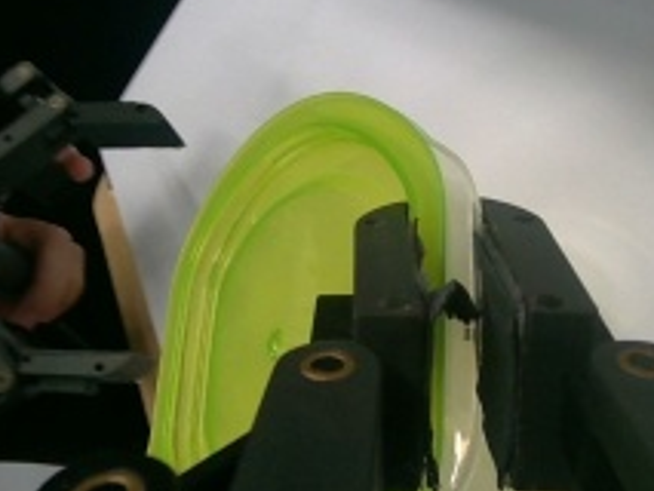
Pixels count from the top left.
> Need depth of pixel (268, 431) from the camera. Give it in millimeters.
64
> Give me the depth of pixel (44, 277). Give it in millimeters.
330
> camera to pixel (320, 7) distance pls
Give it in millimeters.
310
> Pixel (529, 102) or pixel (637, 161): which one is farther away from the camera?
pixel (529, 102)
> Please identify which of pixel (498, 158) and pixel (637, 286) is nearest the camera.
pixel (637, 286)
